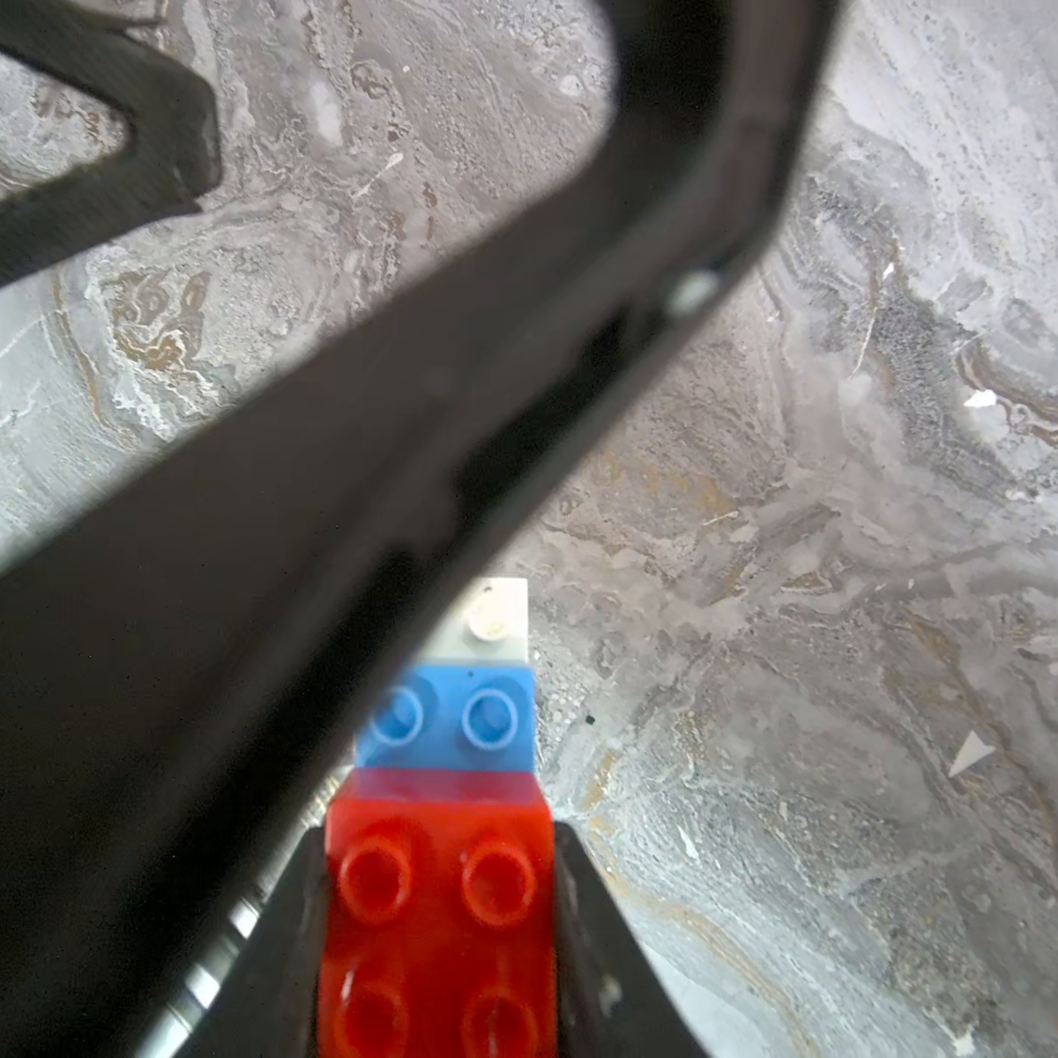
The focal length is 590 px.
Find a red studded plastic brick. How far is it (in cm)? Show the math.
Pixel: (437, 843)
Edge pixels: (329, 913), (551, 913)
Size in pixels = 551 - 329 = 222 px
True size: about 2.9 cm
Depth = focal length * true size / size in pixels = 590 * 2.9 / 222 = 7.7 cm
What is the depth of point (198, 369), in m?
0.26
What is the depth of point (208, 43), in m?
0.28
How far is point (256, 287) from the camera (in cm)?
26.3
